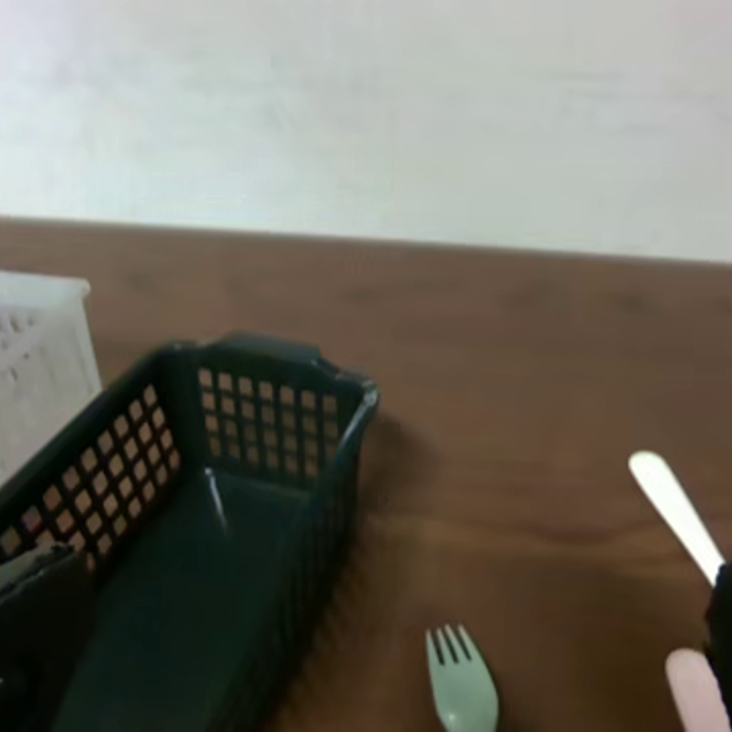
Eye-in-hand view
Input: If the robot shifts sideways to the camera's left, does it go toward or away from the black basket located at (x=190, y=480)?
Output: Toward.
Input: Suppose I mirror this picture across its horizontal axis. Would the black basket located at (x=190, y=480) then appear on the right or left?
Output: Left.
